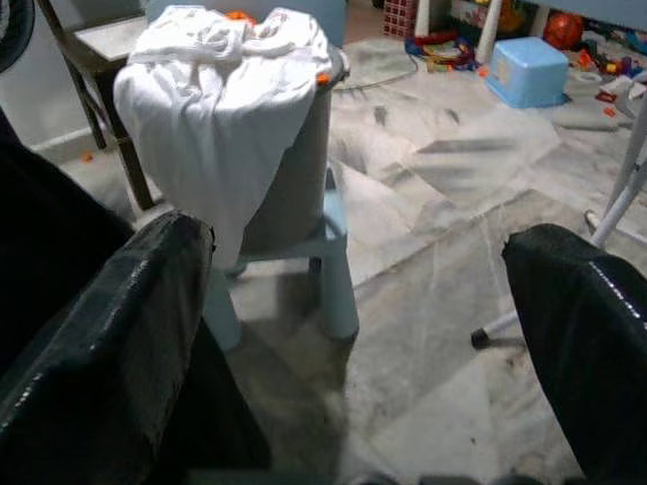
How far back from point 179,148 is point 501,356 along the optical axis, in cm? 36.8 centimetres.
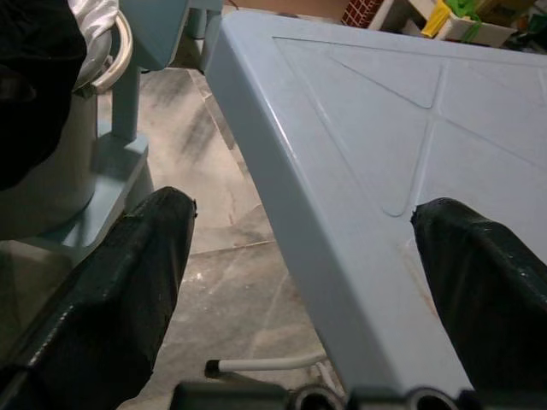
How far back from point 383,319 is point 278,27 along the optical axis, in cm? 9.2 centimetres.
